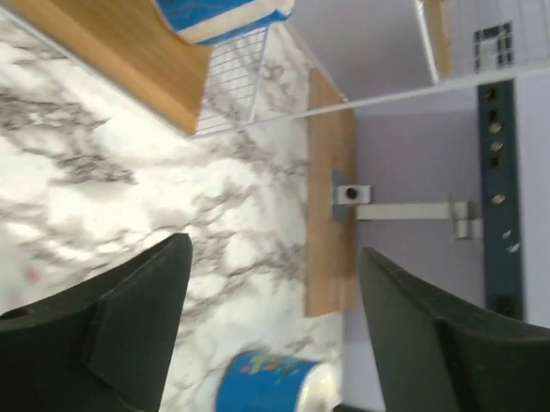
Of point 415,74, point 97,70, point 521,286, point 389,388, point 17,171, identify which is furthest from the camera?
point 415,74

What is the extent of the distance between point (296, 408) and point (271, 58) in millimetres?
465

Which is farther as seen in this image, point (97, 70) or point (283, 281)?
point (283, 281)

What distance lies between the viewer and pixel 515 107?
17.93 inches

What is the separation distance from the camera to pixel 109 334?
0.278ft

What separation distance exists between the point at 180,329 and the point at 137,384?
283mm

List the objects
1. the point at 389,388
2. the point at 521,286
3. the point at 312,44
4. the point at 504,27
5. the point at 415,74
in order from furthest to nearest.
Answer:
the point at 415,74
the point at 312,44
the point at 504,27
the point at 521,286
the point at 389,388

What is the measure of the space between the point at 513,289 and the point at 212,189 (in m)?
0.372

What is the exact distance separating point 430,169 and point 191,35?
590mm

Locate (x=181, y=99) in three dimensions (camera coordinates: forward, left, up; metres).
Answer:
(0.364, 0.091, 0.104)

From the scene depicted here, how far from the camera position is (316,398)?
391 millimetres

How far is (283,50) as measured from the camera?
591 mm

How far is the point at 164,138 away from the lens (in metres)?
0.361

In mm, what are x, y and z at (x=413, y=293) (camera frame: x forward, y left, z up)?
(93, -35, -22)

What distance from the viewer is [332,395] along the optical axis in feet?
1.406

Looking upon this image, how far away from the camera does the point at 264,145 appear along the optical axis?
525 millimetres

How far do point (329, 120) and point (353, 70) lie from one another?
12.3 centimetres

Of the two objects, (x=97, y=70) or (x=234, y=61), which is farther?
(x=234, y=61)

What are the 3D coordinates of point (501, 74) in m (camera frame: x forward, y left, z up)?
(0.245, -0.155, 0.090)

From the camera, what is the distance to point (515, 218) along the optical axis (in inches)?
17.00

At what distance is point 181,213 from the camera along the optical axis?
14.83 inches

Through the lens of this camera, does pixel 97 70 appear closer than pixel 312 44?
Yes

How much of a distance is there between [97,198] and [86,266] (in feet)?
0.178
